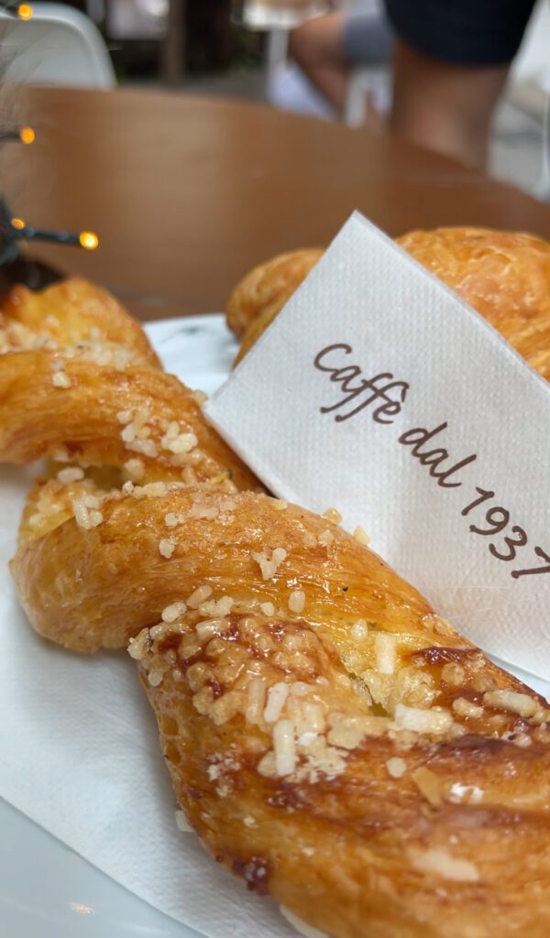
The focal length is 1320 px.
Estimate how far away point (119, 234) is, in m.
0.590
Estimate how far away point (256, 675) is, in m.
0.336
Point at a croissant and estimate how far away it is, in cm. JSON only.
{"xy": [269, 287], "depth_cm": 46.7}
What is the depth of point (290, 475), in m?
0.402
